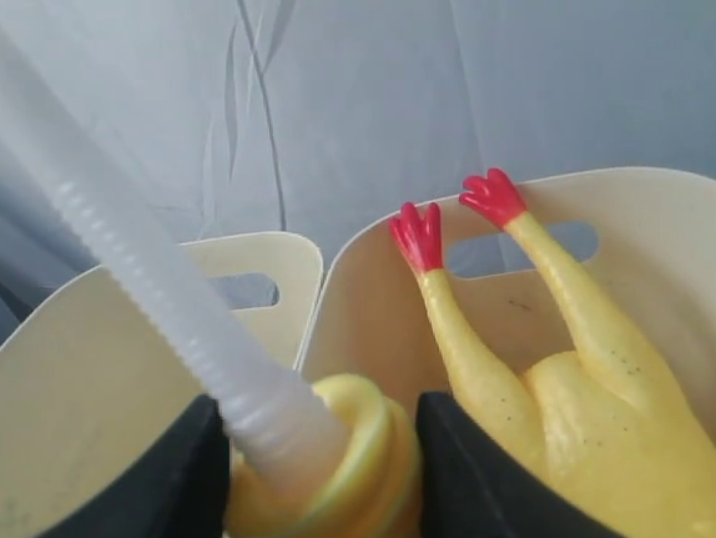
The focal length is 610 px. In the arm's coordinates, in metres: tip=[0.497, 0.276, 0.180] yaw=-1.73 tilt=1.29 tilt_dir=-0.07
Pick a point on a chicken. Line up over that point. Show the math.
Chicken: at (337, 511)
Where the gripper would land: (319, 436)
Error right in the picture ≈ 0.006 m
Error up in the picture ≈ -0.023 m
Picture right, in the arm's axes = (cos(yaw), sin(yaw)) = (cos(-1.73), sin(-1.73)) = (-0.159, -0.987)
Picture up, in the arm's axes = (-sin(yaw), cos(yaw)) = (0.987, -0.159)
Move = error right × picture right + error up × picture up = 0.006 × (-0.159, -0.987) + (-0.023) × (0.987, -0.159) = (-0.024, -0.002) m
New position = tip + move = (0.497, 0.276) + (-0.024, -0.002) = (0.473, 0.274) m
Distance to move = √((-0.024)² + (-0.002)²) = 0.024 m
Lined up before the move (within 0.02 m)? 0.024 ≥ 0.02, so no
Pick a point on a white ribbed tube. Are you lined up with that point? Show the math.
White ribbed tube: at (161, 301)
Where the gripper would land: (319, 436)
Error right in the picture ≈ -0.015 m
Error up in the picture ≈ 0.001 m
Picture right, in the arm's axes = (cos(yaw), sin(yaw)) = (cos(-1.73), sin(-1.73)) = (-0.159, -0.987)
Picture up, in the arm's axes = (-sin(yaw), cos(yaw)) = (0.987, -0.159)
Move = error right × picture right + error up × picture up = -0.015 × (-0.159, -0.987) + 0.001 × (0.987, -0.159) = (0.003, 0.015) m
New position = tip + move = (0.497, 0.276) + (0.003, 0.015) = (0.500, 0.291) m
Distance to move = √(0.003² + 0.015²) = 0.015 m
Lined up (within 0.02 m)? 0.015 < 0.02, so yes
